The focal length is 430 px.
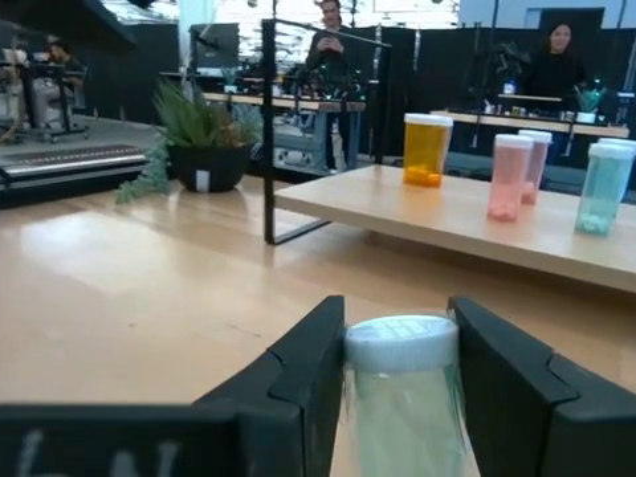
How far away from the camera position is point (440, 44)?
358.4 cm

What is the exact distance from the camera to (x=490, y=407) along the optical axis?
0.265 feet

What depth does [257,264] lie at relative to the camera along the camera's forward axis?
330 mm

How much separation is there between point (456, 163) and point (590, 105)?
3.148 feet

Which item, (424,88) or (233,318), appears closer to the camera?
(233,318)

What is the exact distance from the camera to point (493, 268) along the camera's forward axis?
0.325m

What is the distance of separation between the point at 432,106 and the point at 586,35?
1.260 m

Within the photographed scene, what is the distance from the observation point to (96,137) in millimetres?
5066

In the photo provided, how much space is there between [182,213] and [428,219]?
256 millimetres

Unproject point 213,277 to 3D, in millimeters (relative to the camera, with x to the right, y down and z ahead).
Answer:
(-71, 27, 308)

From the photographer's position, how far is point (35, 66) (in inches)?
176.61

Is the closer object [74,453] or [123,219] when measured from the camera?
[74,453]

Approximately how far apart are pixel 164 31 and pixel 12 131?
67.72 inches

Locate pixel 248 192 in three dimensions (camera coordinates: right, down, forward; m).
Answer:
(-0.084, -0.056, 0.547)

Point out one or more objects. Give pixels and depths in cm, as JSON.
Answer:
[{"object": "white cap", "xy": [398, 341], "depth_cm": 9.0}]

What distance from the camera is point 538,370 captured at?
67mm

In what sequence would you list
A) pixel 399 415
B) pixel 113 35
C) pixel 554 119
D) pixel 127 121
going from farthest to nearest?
pixel 127 121 → pixel 554 119 → pixel 113 35 → pixel 399 415

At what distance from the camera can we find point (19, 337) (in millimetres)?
237
